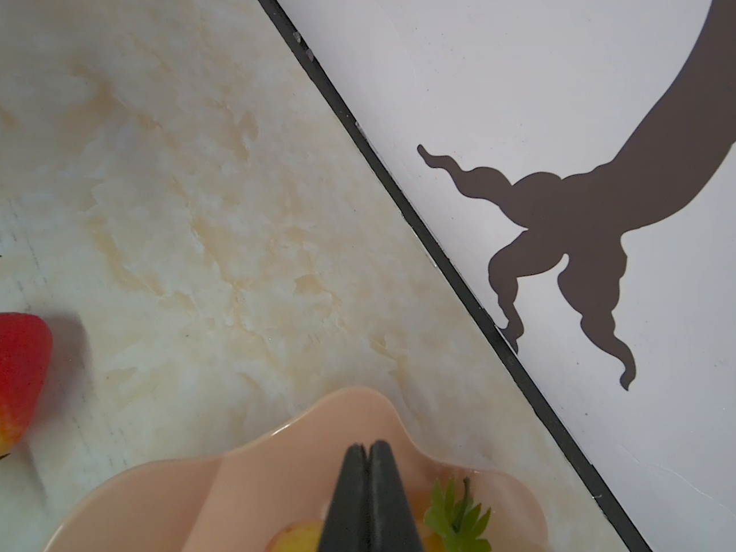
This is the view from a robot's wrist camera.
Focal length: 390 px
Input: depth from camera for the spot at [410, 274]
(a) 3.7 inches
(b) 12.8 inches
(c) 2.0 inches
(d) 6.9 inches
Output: b
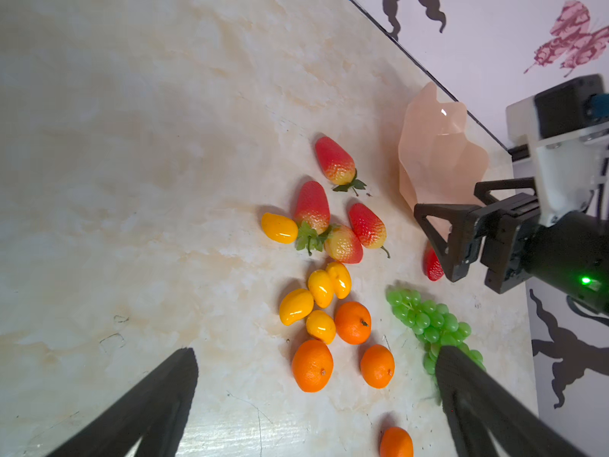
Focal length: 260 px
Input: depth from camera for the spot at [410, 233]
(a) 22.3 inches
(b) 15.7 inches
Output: b
